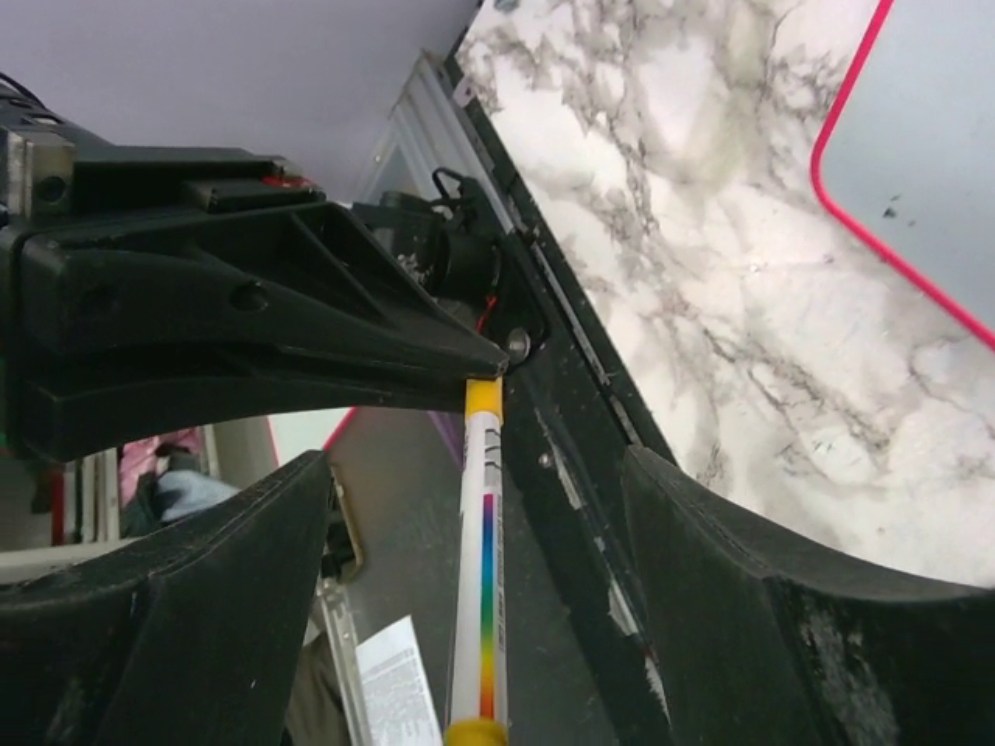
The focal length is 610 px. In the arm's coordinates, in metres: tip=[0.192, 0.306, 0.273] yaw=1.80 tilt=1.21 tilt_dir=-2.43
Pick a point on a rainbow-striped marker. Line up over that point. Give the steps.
Rainbow-striped marker: pixel (478, 692)
Where the gripper would land: (879, 443)
Error right in the image ≈ 0.035 m (measured parallel to the ground, though from here the point appears left of the landing spot)
Error up in the image ≈ -0.039 m
Image right, in the arm's axes = (cos(yaw), sin(yaw)) = (cos(1.80), sin(1.80)) = (-0.227, 0.974)
Image up, in the arm's axes = (-sin(yaw), cos(yaw)) = (-0.974, -0.227)
Move = error right · image right + error up · image up = 0.035 · (-0.227, 0.974) + (-0.039) · (-0.974, -0.227) = (0.030, 0.043) m
Target = tip + move = (0.192, 0.306) + (0.030, 0.043) = (0.222, 0.349) m
Length of the move = √(0.030² + 0.043²) = 0.052 m
Lined up already (within 0.02 m)? 0.052 ≥ 0.02, so no
